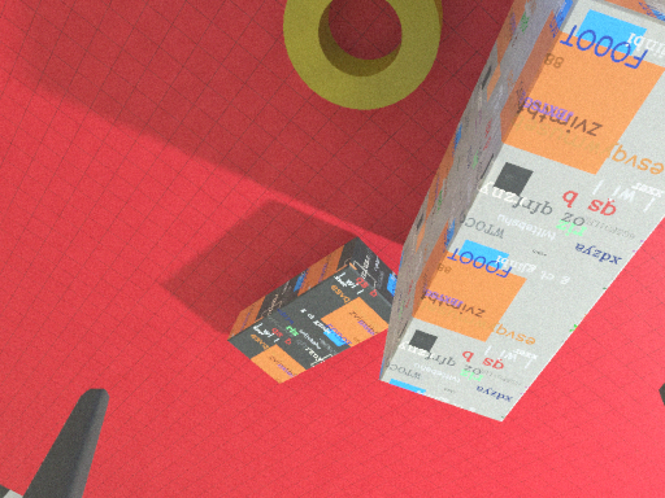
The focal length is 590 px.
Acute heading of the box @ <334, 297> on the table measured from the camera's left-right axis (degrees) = 44
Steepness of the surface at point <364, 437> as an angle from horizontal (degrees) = 0
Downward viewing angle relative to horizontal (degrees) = 51
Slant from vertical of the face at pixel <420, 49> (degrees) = 90
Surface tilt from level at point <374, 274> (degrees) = 90
